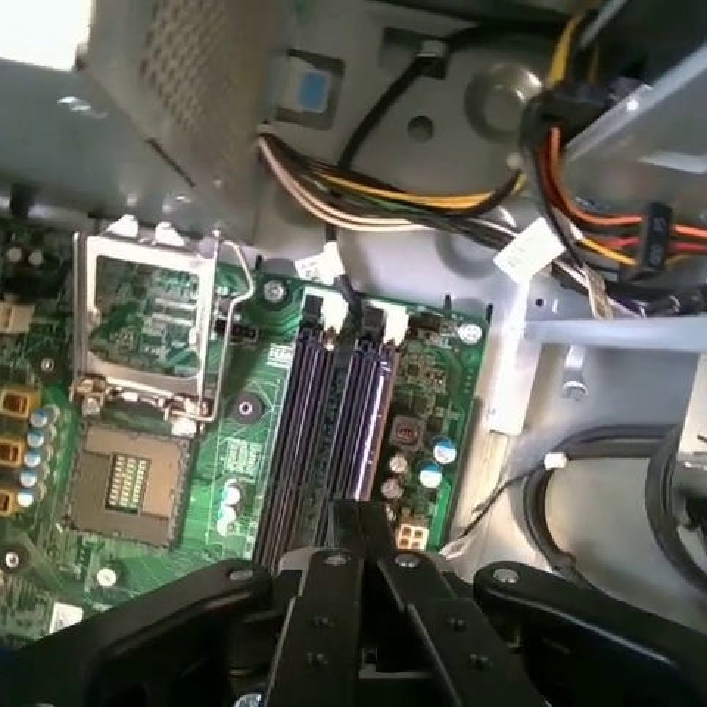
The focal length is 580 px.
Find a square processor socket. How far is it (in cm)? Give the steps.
Pixel: (128, 486)
Edge pixels: (74, 477), (182, 495)
Span in the image = √((182 − 74)² + (495 − 477)²) = 109 px
Actual span ≈ 4.0 cm
Distance = focal length × actual span / span in the image = 580 × 4.0 / 109 = 21.3 cm
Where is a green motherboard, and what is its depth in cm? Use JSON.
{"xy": [24, 497], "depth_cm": 20.7}
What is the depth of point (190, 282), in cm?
21.0
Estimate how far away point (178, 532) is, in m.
0.21
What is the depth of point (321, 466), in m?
0.21
